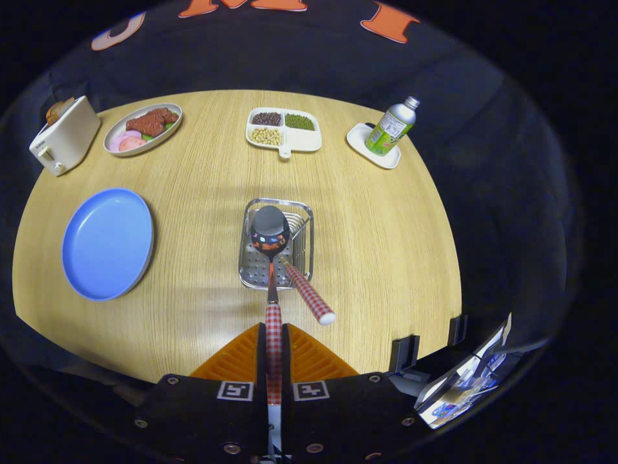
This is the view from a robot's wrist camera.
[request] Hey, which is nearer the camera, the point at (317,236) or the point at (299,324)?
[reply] The point at (299,324)
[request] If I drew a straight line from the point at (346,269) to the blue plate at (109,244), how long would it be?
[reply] 38.5 cm
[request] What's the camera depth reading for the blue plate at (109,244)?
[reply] 22.3 cm
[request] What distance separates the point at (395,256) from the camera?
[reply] 34.6 cm
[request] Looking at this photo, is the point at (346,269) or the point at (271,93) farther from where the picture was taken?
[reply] The point at (271,93)
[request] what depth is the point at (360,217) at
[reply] 35.9 cm
